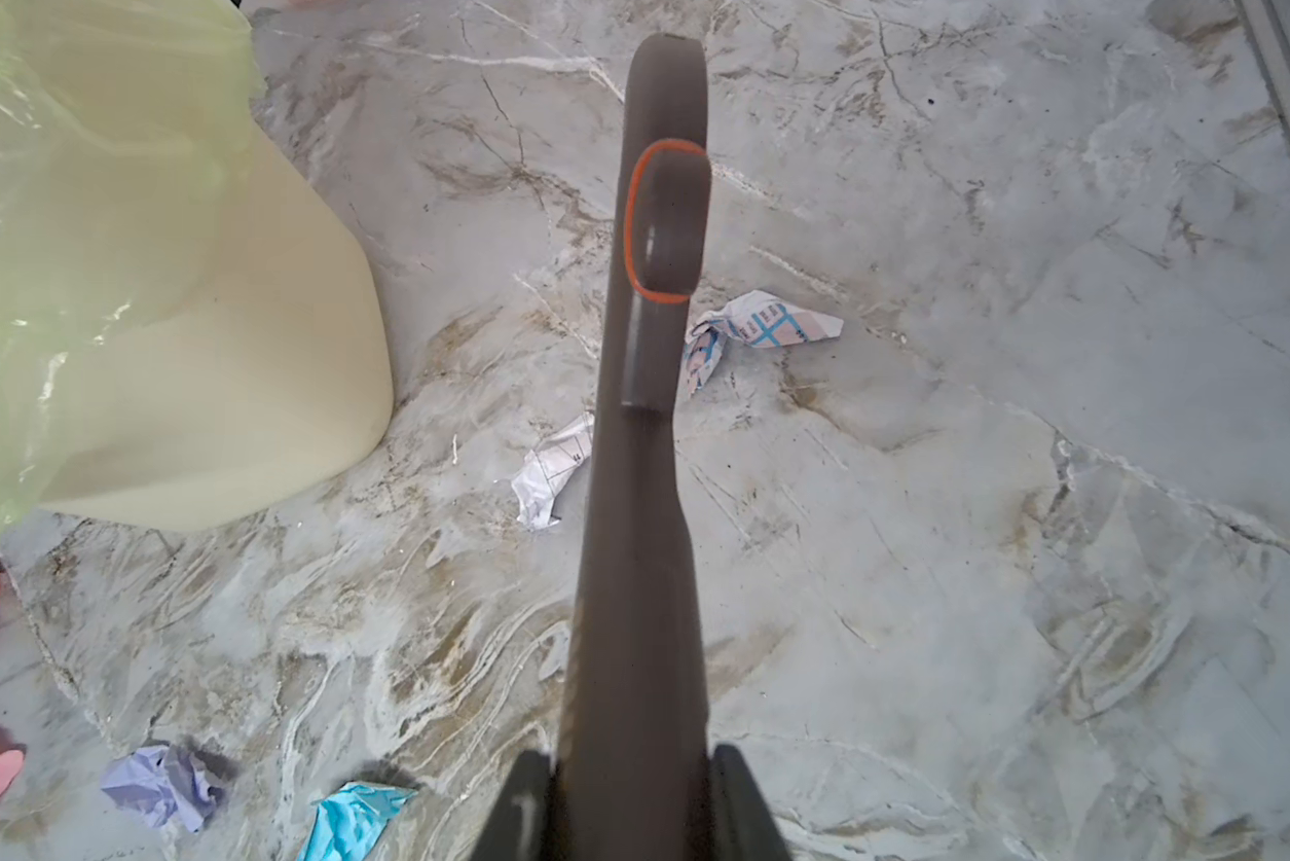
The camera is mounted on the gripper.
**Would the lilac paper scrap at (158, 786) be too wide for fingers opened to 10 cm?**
no

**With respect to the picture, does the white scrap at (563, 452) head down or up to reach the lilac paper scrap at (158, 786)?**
down

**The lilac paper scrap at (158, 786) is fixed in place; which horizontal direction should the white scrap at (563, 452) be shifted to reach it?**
left

